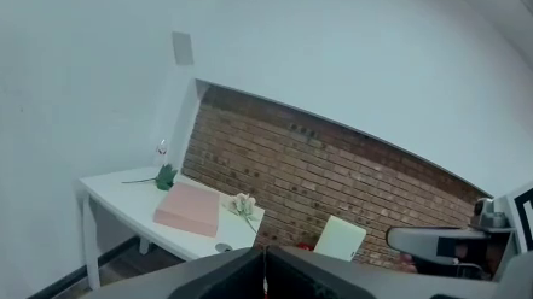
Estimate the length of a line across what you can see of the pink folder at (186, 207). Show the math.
Actual size ≈ 23.1 cm
Opposite edges: (162, 201), (217, 215)
Size in the image = √((217 - 162)² + (215 - 201)²) = 57 px
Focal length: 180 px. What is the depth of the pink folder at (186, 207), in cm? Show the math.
Depth = focal length · actual size / size in the image = 180 · 23.1 / 57 = 72.9 cm
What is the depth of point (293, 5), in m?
1.066
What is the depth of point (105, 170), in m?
0.829
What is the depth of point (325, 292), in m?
0.061
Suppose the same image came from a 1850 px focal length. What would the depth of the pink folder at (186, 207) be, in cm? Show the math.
Depth = focal length · actual size / size in the image = 1850 · 23.1 / 57 = 749.7 cm
